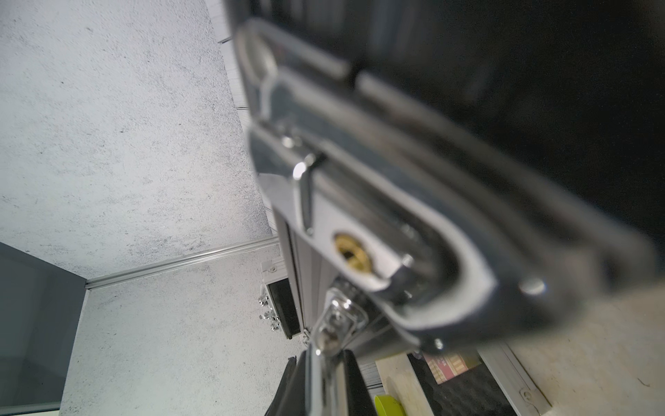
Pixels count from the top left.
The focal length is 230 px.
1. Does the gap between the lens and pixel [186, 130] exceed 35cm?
Yep
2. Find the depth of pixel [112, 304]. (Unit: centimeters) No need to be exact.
That's 81cm.
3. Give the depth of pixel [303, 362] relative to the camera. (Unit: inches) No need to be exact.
Its depth is about 3in.
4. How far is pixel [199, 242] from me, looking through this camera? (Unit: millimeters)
The depth is 856mm.
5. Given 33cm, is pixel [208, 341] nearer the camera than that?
Nope
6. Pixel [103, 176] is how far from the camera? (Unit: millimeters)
558mm or so.
